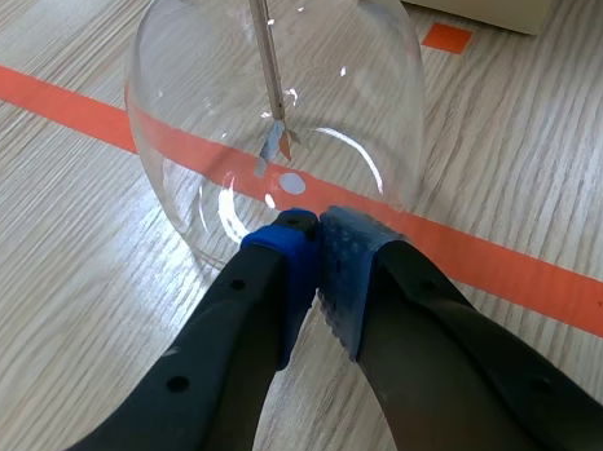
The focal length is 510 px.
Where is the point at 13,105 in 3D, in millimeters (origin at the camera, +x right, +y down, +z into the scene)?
(-146, -61, 248)

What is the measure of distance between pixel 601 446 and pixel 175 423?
4.9cm

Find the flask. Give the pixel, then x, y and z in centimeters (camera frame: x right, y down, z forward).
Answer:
(274, 110), at (-0.7, -2.9, 12.9)

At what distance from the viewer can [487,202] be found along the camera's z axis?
0.651 feet

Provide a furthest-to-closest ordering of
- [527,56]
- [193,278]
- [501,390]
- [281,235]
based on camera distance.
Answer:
[527,56] → [193,278] → [281,235] → [501,390]

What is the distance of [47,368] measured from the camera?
0.573ft

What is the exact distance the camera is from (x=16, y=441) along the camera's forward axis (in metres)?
0.162

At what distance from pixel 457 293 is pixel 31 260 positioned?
17.3cm

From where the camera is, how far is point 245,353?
81 millimetres

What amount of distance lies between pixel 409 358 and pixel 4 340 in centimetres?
15.7

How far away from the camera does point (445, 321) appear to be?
8.3 cm

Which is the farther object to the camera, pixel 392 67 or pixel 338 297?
pixel 392 67

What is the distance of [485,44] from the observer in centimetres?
24.7

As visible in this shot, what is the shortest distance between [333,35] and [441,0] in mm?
152

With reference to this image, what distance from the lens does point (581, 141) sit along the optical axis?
21.1cm

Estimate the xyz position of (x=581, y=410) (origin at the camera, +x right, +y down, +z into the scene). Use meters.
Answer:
(0.035, 0.023, 0.065)

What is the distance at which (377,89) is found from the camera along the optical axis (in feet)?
0.469
